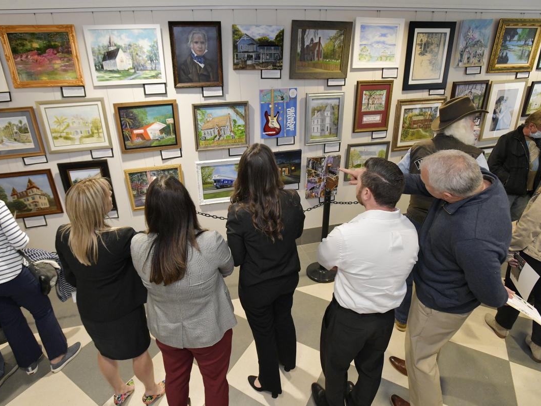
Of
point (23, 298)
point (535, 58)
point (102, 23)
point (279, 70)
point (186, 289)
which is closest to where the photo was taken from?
point (186, 289)

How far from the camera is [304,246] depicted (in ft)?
14.7

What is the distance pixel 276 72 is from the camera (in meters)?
3.42

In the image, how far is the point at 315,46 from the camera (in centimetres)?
339

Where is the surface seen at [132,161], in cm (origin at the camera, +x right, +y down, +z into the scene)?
(-161, -48, 335)

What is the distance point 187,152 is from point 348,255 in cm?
253

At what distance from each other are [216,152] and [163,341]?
238cm

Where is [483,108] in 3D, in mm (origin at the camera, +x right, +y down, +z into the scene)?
(2988, -1336, 4397)

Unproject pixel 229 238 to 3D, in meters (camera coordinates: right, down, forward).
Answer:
(-0.25, 0.21, 1.78)

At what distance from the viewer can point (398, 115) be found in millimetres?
4057

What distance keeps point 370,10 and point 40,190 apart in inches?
167

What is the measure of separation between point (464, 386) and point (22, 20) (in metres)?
4.96

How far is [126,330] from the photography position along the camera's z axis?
6.06ft

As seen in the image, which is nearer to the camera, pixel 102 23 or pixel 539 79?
pixel 102 23

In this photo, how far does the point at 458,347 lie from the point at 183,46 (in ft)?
12.9

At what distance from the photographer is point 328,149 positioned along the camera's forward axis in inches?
157

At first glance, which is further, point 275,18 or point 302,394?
point 275,18

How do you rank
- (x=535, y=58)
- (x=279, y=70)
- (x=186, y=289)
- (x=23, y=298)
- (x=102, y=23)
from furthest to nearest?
(x=535, y=58) → (x=279, y=70) → (x=102, y=23) → (x=23, y=298) → (x=186, y=289)

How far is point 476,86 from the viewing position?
420 centimetres

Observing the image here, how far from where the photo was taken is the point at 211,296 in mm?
1669

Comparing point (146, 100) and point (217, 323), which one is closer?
point (217, 323)

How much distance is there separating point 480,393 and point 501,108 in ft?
12.7

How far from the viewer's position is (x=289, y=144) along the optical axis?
3.82m
